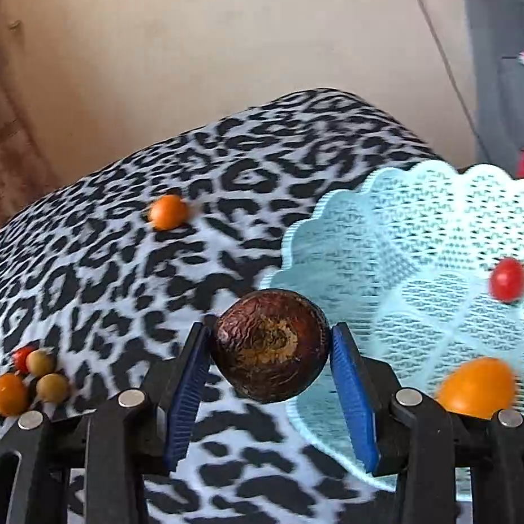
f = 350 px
> If the dark brown wrinkled fruit @ <272, 340> and the smooth orange fruit @ <8, 397> swapped places, would the dark brown wrinkled fruit @ <272, 340> look bigger to the camera afterward?
no
> If a pan meant to centre the red cherry tomato @ <507, 276> went the right way but far too far, which edge of the view would the red cherry tomato @ <507, 276> drift toward, left or right?
left
> Dragging a cursor across the photo from the right edge to the left edge, which would it pass first, the smooth orange fruit @ <8, 397> or the red cherry tomato @ <507, 276>?
the red cherry tomato
> If an ultrasonic sensor beside the lens pinged both, which echo would return first: the red cherry tomato @ <507, 276> or the dark brown wrinkled fruit @ <272, 340>?
the dark brown wrinkled fruit
> Which word wrongly describes where the smooth orange fruit @ <8, 397> is relative to the dark brown wrinkled fruit @ <272, 340>, right or left?
right
